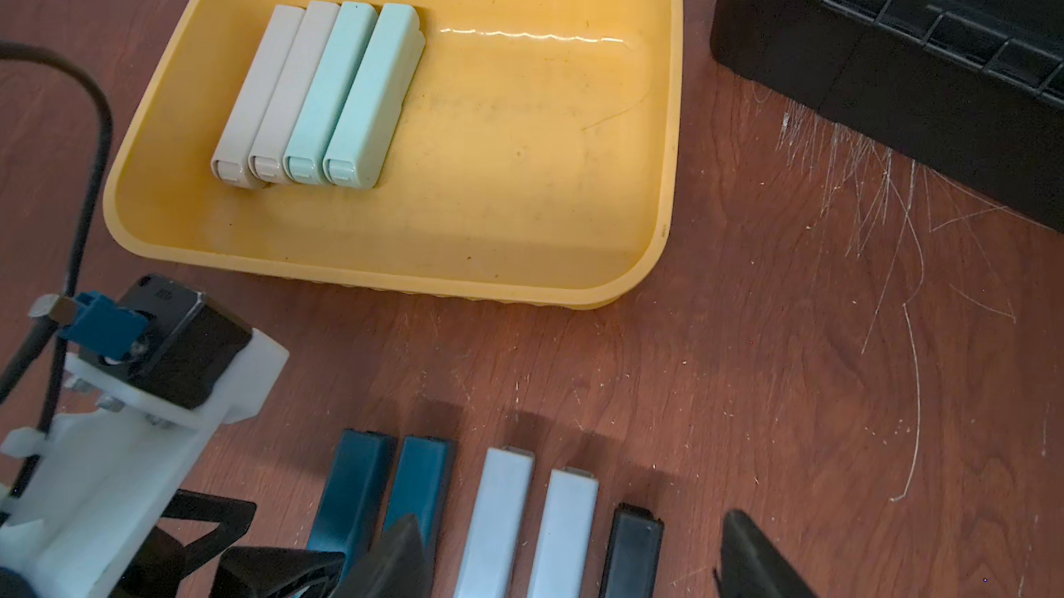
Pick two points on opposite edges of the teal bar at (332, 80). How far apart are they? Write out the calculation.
Actual size ≈ 14.4 cm
Opposite edges: (301, 182), (356, 2)
Size in pixels = √((356 - 301)² + (182 - 2)²) = 188 px
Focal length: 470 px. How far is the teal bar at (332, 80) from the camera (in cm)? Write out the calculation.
Distance = focal length × actual size / size in pixels = 470 × 14.4 / 188 = 36.0 cm
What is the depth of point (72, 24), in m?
0.429
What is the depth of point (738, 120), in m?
0.360
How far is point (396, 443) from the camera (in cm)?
29.5
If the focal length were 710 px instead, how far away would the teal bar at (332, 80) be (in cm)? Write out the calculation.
Distance = focal length × actual size / size in pixels = 710 × 14.4 / 188 = 54.4 cm
